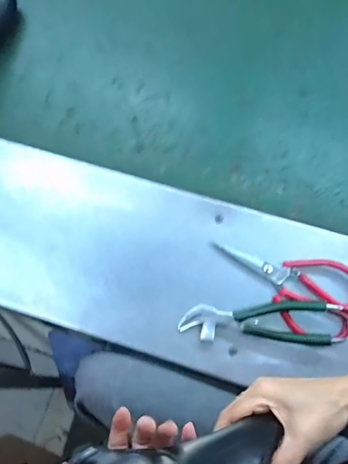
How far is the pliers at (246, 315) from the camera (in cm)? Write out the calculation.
Opposite edges: (178, 330), (336, 336)
Real size across the view ≈ 19.9 cm
Size in pixels = √((336 - 178)² + (336 - 330)²) = 158 px
Focal length ≈ 380 px
Depth = focal length × real size / size in pixels = 380 × 19.9 / 158 = 47.9 cm
